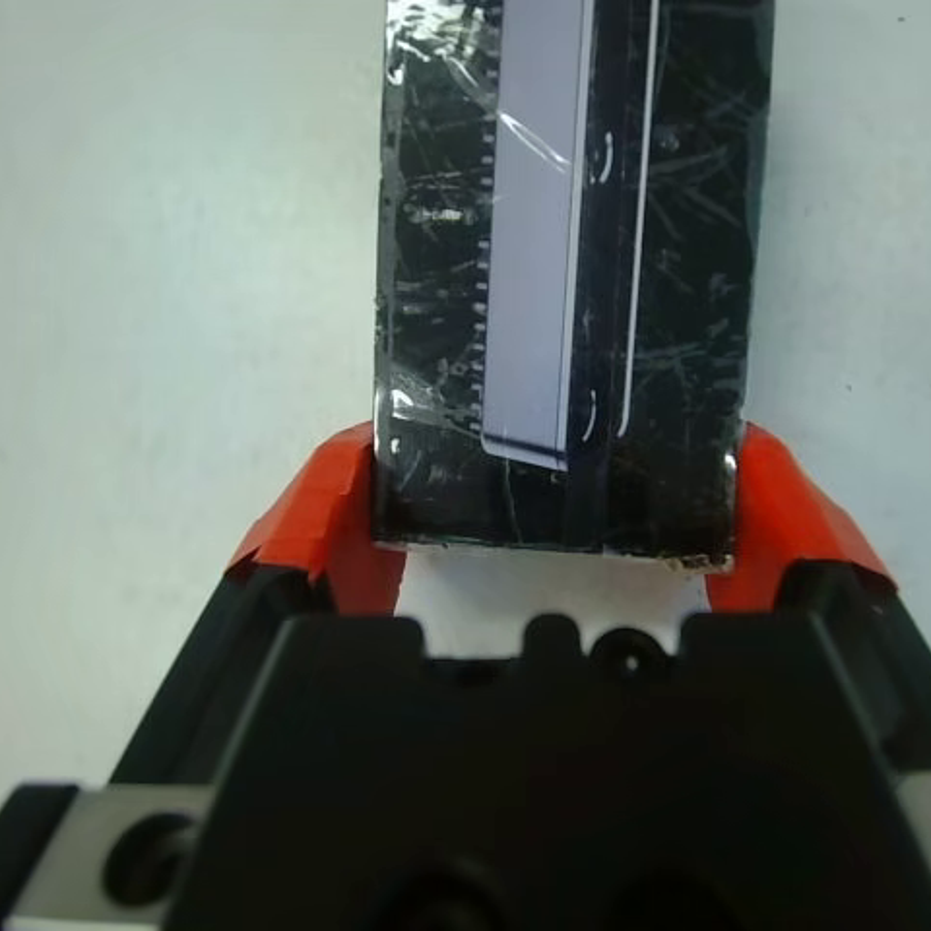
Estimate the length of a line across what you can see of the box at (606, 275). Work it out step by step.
Real span: about 6.0 cm
Edges: (378, 262), (750, 284)
Apparent span = sqrt((750 - 378)^2 + (284 - 262)^2) = 373 px
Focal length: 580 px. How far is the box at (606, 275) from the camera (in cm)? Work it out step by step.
Depth = focal length * real span / apparent span = 580 * 6.0 / 373 = 9.3 cm
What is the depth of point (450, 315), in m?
0.094
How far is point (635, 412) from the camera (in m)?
0.094
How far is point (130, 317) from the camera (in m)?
0.125
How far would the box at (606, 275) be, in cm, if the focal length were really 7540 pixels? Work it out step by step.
Depth = focal length * real span / apparent span = 7540 * 6.0 / 373 = 121.3 cm
